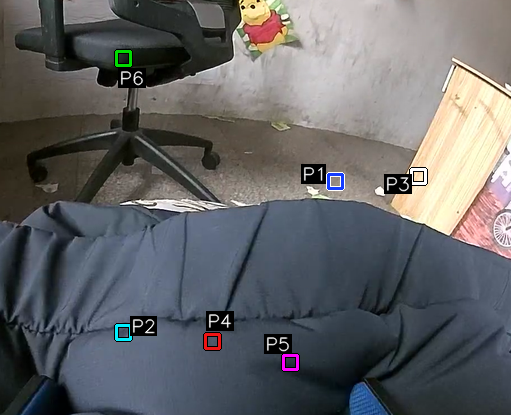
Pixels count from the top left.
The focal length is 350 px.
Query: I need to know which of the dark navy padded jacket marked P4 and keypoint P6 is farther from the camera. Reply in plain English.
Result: The more distant is keypoint P6.
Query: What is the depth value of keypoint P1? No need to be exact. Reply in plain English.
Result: Around 58 inches.
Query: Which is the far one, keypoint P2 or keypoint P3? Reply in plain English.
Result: I'd go with keypoint P3.
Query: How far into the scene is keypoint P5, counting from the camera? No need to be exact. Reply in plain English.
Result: Keypoint P5 sits about 4 inches away.
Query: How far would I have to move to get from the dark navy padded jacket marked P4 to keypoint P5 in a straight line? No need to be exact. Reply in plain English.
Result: I'd say 1 inch.
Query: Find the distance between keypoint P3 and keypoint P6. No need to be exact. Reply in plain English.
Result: Estimated: 47 inches.
